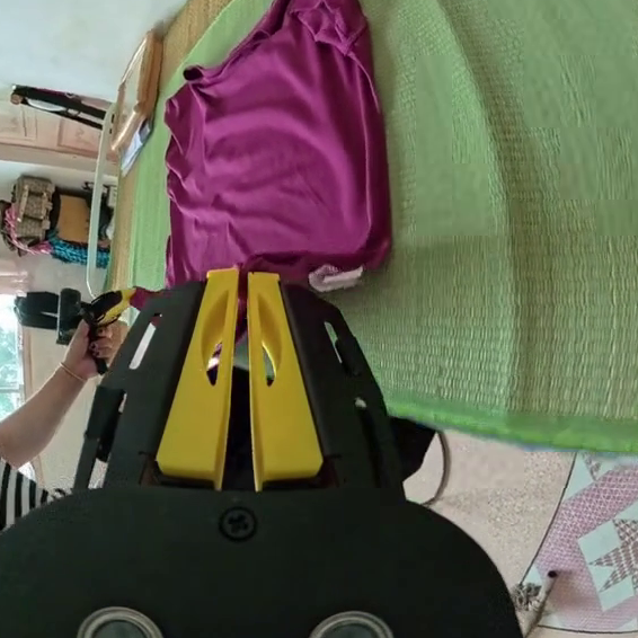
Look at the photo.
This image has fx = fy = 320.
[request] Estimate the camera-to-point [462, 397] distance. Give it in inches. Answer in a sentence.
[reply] Seen from the camera, point [462, 397] lies at a depth of 11 in.
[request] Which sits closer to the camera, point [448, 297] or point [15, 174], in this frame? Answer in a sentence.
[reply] Between point [448, 297] and point [15, 174], the lens is nearest to point [448, 297].
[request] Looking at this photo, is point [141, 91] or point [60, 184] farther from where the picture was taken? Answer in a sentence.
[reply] Of the two, point [141, 91] and point [60, 184], the farther is point [60, 184].
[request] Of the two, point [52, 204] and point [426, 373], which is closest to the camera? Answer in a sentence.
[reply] Weighing point [52, 204] against point [426, 373] for camera distance, the nearer is point [426, 373].
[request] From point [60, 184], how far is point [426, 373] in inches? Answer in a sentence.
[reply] The direct distance between point [60, 184] and point [426, 373] works out to 141 in.
